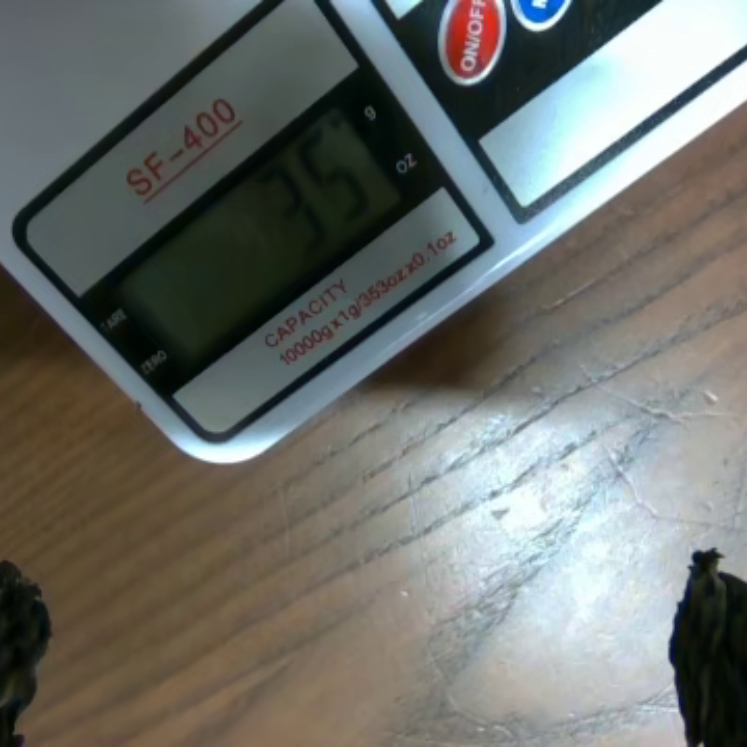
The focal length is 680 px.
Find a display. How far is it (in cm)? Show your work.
Position in the image: (272, 231)
Edge pixels: (151, 331), (371, 154)
Apparent size = sqrt((371 - 151)**2 + (331 - 154)**2) = 282 px
Actual size ~ 5.1 cm
Distance from the camera = focal length * actual size / apparent size = 680 * 5.1 / 282 = 12.3 cm
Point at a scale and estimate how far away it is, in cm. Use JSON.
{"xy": [250, 175], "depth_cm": 11.7}
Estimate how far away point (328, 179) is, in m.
0.118
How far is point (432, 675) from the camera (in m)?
0.165
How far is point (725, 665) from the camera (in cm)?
8.7
